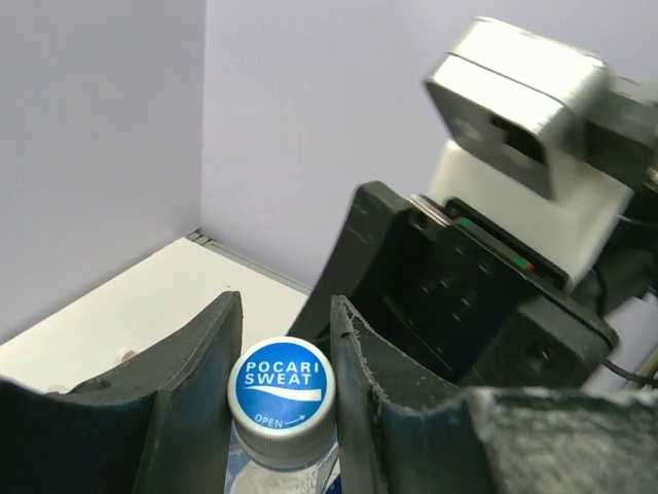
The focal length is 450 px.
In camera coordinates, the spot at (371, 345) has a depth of 9.9 cm.
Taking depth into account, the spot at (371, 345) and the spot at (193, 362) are 3.8 cm apart.
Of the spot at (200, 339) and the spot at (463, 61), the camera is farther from the spot at (463, 61).
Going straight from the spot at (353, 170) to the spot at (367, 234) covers 79.7 cm.
